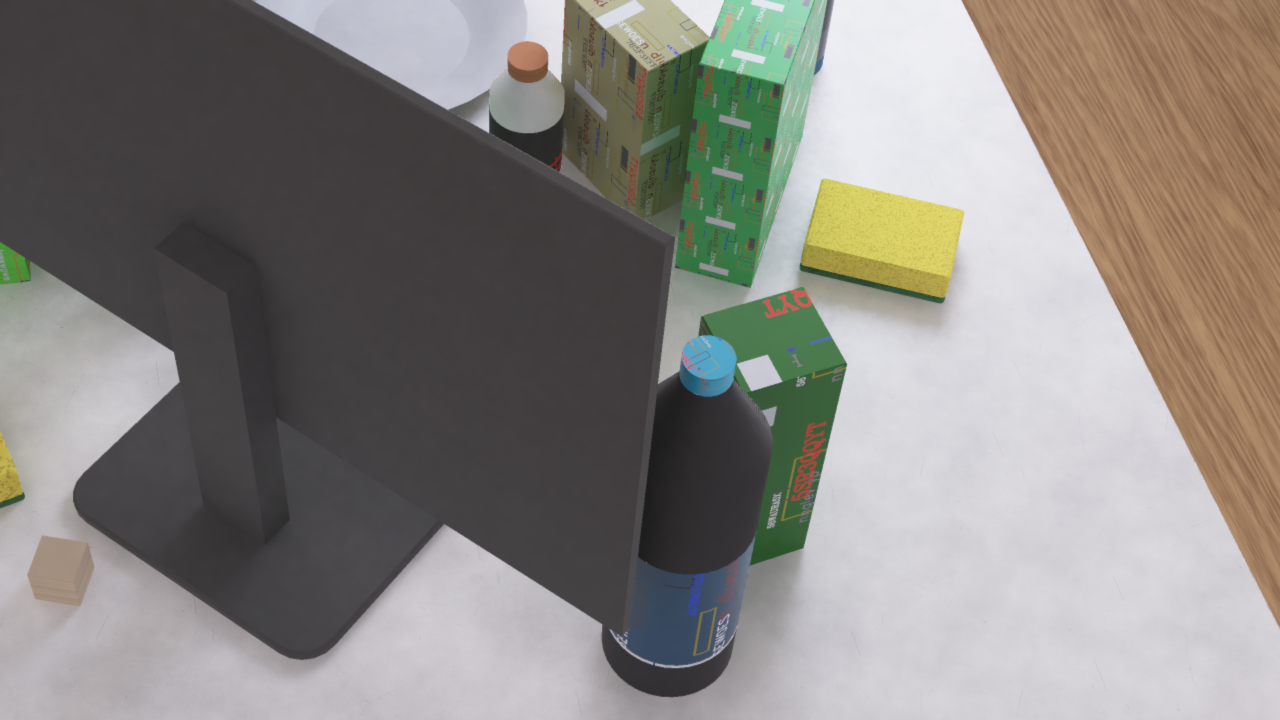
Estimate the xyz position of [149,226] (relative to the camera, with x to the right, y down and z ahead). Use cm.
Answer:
(-29.3, -8.0, 124.2)

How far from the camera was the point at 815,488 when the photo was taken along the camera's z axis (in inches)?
53.92

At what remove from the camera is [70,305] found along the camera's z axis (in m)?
1.52

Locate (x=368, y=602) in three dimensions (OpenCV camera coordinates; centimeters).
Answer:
(-18.0, 16.0, 137.5)

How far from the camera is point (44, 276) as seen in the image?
1532 mm

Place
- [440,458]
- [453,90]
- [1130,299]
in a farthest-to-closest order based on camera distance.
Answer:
[1130,299] → [453,90] → [440,458]

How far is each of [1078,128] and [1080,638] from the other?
1.63 metres

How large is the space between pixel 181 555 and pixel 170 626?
0.162 ft

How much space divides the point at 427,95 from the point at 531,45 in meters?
0.16

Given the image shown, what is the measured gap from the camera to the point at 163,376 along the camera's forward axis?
148.5cm

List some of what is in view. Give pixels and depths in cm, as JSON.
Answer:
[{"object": "cube", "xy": [61, 570], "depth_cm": 135.0}, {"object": "monitor", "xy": [331, 314], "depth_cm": 118.1}]

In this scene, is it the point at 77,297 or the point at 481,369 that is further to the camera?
the point at 77,297

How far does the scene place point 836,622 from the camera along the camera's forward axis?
1398mm

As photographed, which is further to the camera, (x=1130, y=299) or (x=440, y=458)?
(x=1130, y=299)

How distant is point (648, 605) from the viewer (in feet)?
4.17

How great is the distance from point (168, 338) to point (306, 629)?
0.21m

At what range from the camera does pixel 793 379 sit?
49.27 inches

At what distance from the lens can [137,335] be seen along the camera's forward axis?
4.937 feet
